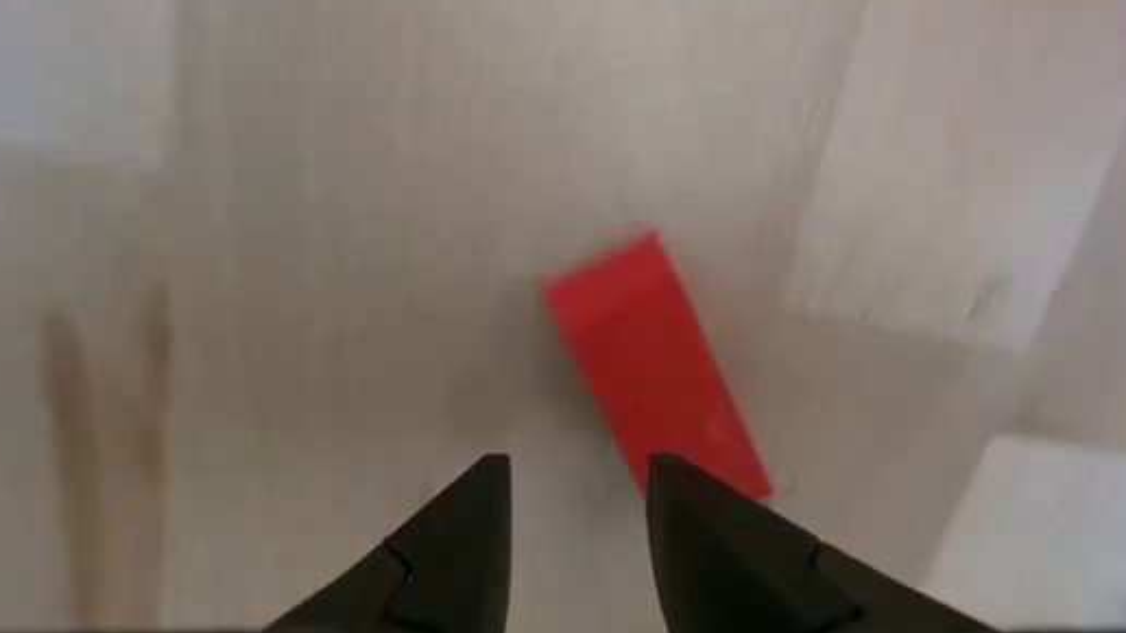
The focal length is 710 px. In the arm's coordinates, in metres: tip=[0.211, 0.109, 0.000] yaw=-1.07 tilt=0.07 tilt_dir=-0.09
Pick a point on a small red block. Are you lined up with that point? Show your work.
Small red block: pixel (657, 367)
Going straight down, the gripper lands at: (580, 453)
Gap right in the image ≈ 0.011 m
Gap up in the image ≈ 0.018 m
Image right, in the arm's axes = (cos(yaw), sin(yaw)) = (cos(-1.07), sin(-1.07)) = (0.480, -0.877)
Image up, in the arm's axes = (-sin(yaw), cos(yaw)) = (0.877, 0.480)
Move = gap right × image right + gap up × image up = 0.011 × (0.480, -0.877) + 0.018 × (0.877, 0.480) = (0.021, -0.001) m
Target = tip + move = (0.211, 0.109) + (0.021, -0.001) = (0.232, 0.108) m
Length of the move = √(0.021² + (-0.001)²) = 0.021 m
Lined up (within 0.02 m)? 0.021 ≥ 0.02, so no
